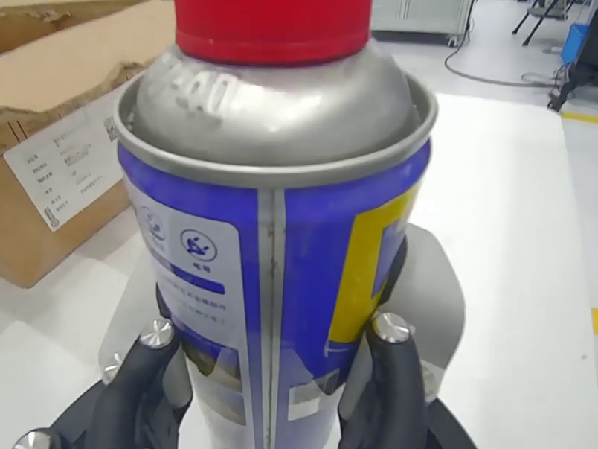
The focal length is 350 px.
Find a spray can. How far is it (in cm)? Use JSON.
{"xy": [275, 148], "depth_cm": 5.5}
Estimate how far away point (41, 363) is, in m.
0.23
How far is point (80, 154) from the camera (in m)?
0.29
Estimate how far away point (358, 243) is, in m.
0.07
